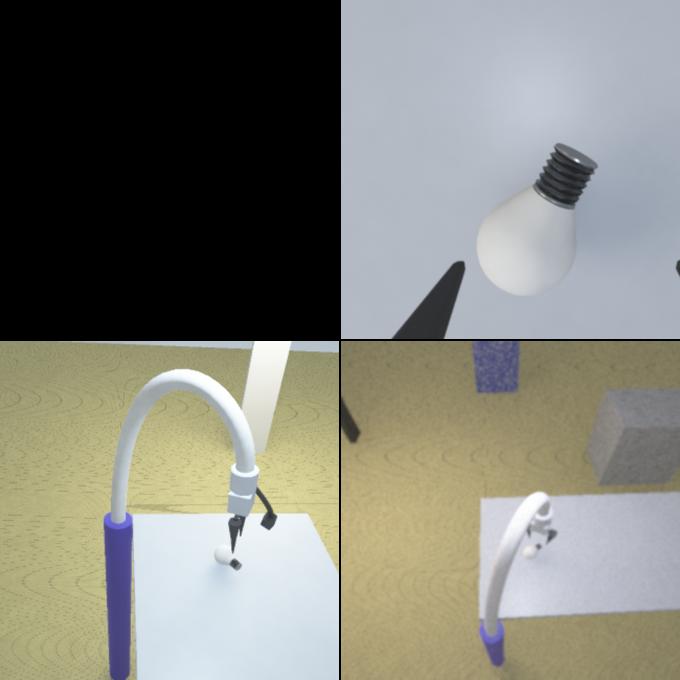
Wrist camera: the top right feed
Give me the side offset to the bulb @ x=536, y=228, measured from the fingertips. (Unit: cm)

left by 1 cm

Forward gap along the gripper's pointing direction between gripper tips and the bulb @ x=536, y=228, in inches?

2 in

